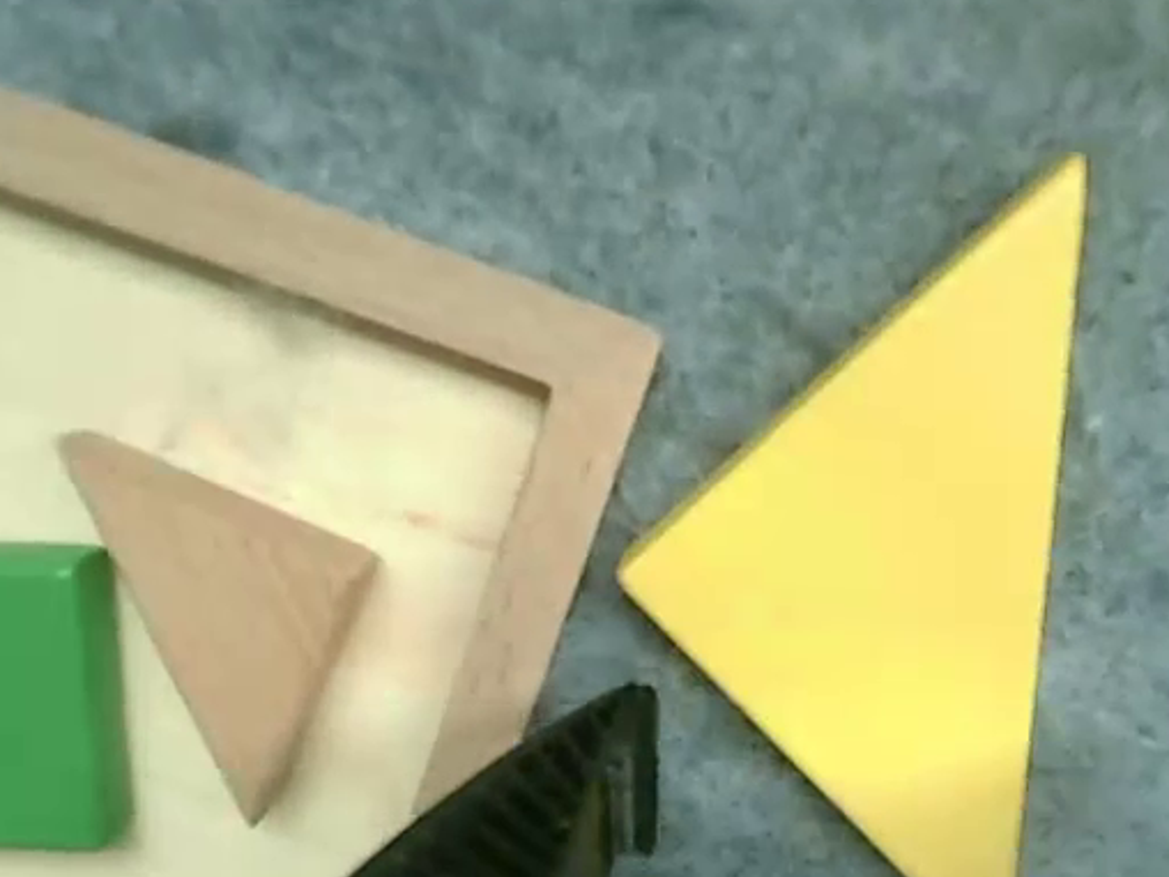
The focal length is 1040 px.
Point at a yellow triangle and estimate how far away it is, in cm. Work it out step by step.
Location: (905, 569)
Opposite edges: (662, 520), (1049, 560)
Size in pixels = sqrt((1049 - 662)^2 + (560 - 520)^2) = 389 px
Real size ≈ 4.4 cm
Distance = focal length * real size / size in pixels = 1040 * 4.4 / 389 = 11.8 cm
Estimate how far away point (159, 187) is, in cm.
10.9
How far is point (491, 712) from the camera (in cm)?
12.1
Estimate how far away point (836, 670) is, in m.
0.120
